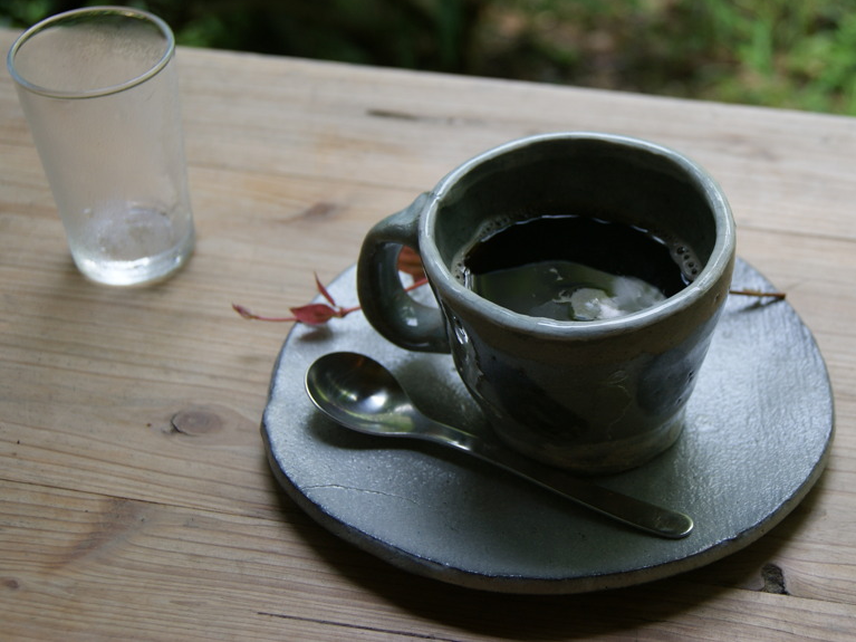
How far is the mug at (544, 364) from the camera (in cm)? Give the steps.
Endpoints: (356, 288), (730, 288)
Real size ≈ 12.3 cm
Apparent size = 730 − 356 = 374 px
Focal length ≈ 1430 px
Distance from the camera = focal length × real size ÷ apparent size = 1430 × 12.3 ÷ 374 = 47.0 cm
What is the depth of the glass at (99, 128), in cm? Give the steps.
Endpoints: (85, 8), (115, 286)
Real size ≈ 10.4 cm
Apparent size = √((115 − 85)² + (286 − 8)²) = 280 px
Distance from the camera = focal length × real size ÷ apparent size = 1430 × 10.4 ÷ 280 = 53.1 cm
